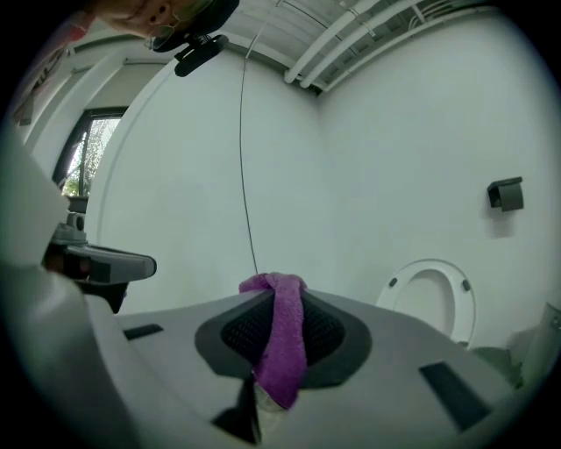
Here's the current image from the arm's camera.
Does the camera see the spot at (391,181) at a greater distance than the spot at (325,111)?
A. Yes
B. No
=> B. No
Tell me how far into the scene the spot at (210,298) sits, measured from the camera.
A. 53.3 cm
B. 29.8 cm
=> A. 53.3 cm
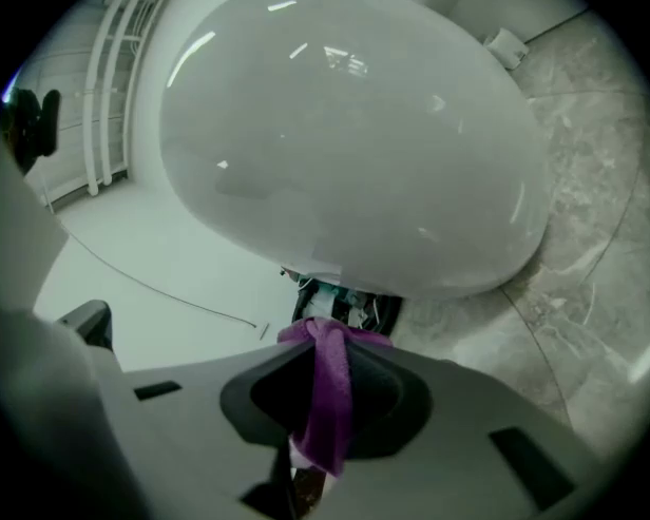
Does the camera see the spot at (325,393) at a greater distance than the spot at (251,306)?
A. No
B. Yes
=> A. No
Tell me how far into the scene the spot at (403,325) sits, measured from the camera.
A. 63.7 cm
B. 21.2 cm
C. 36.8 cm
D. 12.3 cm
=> C. 36.8 cm
